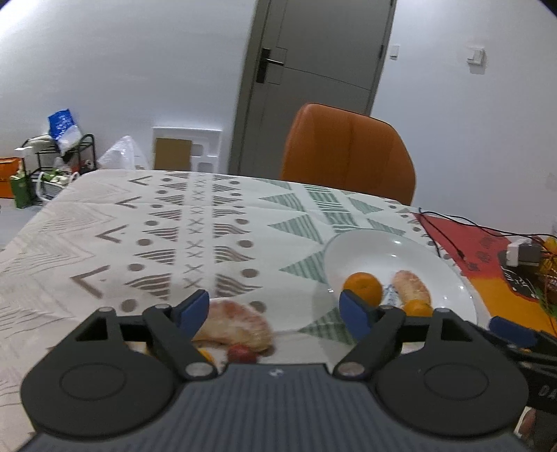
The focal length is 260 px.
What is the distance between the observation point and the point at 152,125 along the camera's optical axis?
1435mm

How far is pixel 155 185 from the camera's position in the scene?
406mm

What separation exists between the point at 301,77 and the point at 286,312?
5.148ft

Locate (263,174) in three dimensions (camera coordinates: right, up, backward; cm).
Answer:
(-8.5, 39.7, -173.2)

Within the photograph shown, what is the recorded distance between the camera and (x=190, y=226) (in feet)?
1.07

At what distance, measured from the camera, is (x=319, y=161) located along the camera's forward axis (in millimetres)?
704

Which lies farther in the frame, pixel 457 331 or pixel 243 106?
pixel 243 106

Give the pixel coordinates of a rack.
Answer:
(56, 156)

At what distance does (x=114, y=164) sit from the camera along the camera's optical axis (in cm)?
129.9

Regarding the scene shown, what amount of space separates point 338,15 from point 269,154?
108.4 centimetres

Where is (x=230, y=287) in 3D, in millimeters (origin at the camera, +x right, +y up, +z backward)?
(-45, -55, -252)

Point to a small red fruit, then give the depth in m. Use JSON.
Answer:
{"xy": [240, 354], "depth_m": 0.177}

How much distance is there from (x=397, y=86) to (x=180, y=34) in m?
1.35

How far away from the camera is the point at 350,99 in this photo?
1.51 meters

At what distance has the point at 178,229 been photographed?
12.42 inches

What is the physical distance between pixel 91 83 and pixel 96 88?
54mm

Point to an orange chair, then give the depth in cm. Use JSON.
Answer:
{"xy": [348, 153], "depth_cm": 75.9}

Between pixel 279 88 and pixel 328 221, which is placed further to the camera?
pixel 279 88

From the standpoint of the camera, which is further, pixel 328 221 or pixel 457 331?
pixel 328 221

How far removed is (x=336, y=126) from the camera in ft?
2.34
